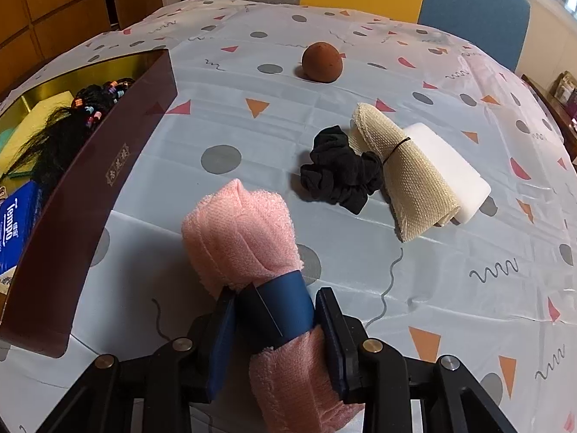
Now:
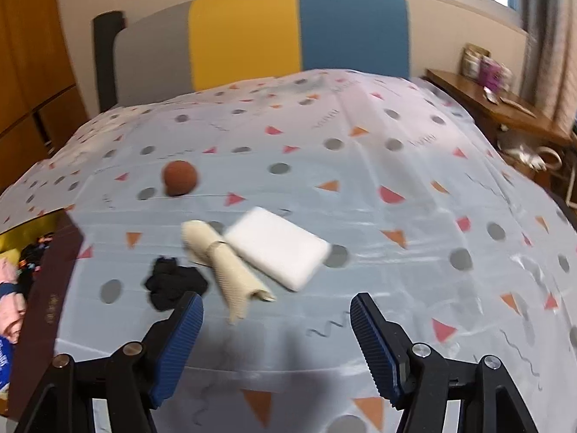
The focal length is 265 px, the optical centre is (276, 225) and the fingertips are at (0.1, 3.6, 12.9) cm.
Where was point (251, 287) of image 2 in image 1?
[454, 201]
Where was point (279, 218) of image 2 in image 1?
[444, 142]
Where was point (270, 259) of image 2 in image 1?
[446, 179]
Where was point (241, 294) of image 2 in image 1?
[446, 203]
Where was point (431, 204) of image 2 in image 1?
[549, 194]
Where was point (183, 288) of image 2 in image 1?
[367, 174]
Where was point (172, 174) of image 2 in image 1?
[324, 52]
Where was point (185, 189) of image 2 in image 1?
[329, 75]
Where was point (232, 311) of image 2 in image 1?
[418, 224]
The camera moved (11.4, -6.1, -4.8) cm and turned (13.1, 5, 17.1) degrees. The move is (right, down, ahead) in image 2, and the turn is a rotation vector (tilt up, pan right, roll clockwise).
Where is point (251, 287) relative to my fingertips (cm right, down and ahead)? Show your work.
In image 1: (454, 201)
Lens distortion: too large to triangulate
Depth by eye: about 19.7 cm
Right of the camera = (x - centre x) * depth / focal length = (251 - 276) * 19.7 / 265 = -1.9 cm
Down from the camera = (y - centre y) * depth / focal length = (287 - 225) * 19.7 / 265 = 4.6 cm
From the fingertips = (right, down, depth) - fingertips = (-1.9, 4.6, 19.7) - (0.1, 3.6, 12.9) = (-2.0, 1.0, 6.8) cm
Between the fingers? no
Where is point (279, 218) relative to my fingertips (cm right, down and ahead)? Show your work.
In image 1: (444, 142)
Lens distortion: too large to triangulate
Depth by eye: about 27.5 cm
Right of the camera = (x - centre x) * depth / focal length = (279 - 276) * 27.5 / 265 = 0.3 cm
Down from the camera = (y - centre y) * depth / focal length = (218 - 225) * 27.5 / 265 = -0.7 cm
From the fingertips = (right, down, depth) - fingertips = (0.3, -0.7, 27.5) - (0.1, 3.6, 12.9) = (0.2, -4.3, 14.6) cm
Between the fingers? no
